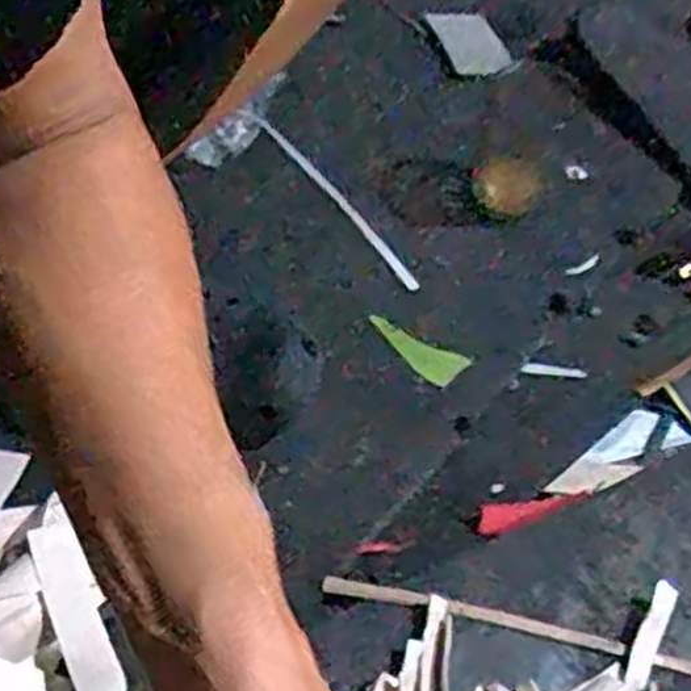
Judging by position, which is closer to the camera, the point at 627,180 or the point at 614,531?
the point at 614,531

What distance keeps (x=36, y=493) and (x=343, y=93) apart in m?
0.420

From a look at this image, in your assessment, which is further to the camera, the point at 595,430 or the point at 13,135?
the point at 595,430

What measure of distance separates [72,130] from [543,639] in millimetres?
384

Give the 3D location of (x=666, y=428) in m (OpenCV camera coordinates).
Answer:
(0.222, 0.061, 0.663)

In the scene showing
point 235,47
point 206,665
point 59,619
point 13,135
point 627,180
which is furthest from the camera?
point 627,180

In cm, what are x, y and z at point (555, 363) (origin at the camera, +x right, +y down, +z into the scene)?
(15.0, 1.6, 69.2)

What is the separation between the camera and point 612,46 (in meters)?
0.945

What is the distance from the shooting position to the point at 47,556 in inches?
20.80

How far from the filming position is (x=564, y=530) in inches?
23.71

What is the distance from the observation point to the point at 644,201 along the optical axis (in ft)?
2.635

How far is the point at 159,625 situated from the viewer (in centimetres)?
26.7

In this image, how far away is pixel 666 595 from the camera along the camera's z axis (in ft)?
1.793

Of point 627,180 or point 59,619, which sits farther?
point 627,180

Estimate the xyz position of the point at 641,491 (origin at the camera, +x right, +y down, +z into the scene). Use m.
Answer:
(0.197, 0.100, 0.628)

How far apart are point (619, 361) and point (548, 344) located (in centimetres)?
5.2

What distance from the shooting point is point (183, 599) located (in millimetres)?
262

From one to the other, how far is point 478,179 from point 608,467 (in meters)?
0.269

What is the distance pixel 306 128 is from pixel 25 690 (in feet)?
1.617

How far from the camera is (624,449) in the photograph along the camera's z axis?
25.62 inches

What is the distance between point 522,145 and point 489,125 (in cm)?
3.2

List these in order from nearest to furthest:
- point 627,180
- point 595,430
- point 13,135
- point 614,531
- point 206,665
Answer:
point 206,665
point 13,135
point 614,531
point 595,430
point 627,180

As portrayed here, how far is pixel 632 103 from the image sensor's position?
861 millimetres
